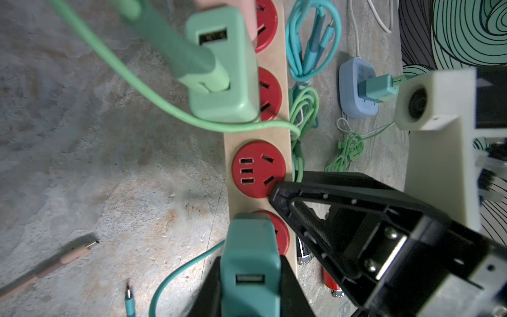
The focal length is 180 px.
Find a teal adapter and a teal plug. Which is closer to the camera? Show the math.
Teal adapter: pixel (250, 262), depth ≈ 7.5 cm
Teal plug: pixel (377, 89), depth ≈ 29.5 cm
Compare the depths: 7.5 < 29.5
Closer to the camera: teal adapter
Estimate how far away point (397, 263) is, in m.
0.10
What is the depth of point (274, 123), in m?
0.11
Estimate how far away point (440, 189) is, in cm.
11.2
